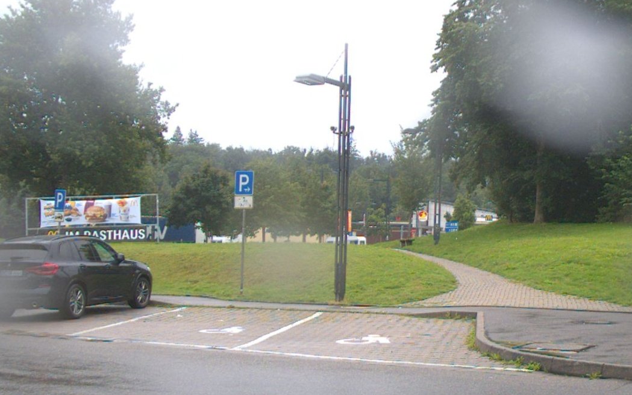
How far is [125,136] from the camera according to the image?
5375 cm

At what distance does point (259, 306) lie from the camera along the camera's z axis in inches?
880

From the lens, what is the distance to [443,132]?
44.0 meters

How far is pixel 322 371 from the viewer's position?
463 inches

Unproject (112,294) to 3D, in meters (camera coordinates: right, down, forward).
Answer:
(-4.42, 2.05, 21.91)

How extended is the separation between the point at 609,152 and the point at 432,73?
9.15m

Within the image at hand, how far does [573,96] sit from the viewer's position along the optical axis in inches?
1591

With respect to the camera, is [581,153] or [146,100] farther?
[146,100]

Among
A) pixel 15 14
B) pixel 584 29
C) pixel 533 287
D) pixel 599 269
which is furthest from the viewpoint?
pixel 15 14

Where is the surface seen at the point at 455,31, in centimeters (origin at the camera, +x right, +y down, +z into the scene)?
(593, -677, 4145)

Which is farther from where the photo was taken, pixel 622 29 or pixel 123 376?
pixel 622 29

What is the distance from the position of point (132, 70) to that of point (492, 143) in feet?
70.3

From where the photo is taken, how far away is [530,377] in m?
11.0

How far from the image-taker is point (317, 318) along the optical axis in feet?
64.1

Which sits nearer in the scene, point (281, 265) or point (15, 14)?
point (281, 265)

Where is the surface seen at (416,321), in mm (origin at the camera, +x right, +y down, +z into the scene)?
(1922, 2272, 18626)

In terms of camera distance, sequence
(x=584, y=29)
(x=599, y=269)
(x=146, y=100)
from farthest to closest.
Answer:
(x=146, y=100) → (x=584, y=29) → (x=599, y=269)

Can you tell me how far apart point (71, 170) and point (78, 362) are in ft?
155

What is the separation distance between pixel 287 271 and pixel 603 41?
64.4 feet

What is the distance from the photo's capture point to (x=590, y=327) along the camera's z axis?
49.6 feet

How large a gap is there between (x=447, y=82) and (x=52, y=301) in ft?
91.4

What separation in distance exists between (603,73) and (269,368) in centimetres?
3183

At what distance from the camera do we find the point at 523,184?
4898cm
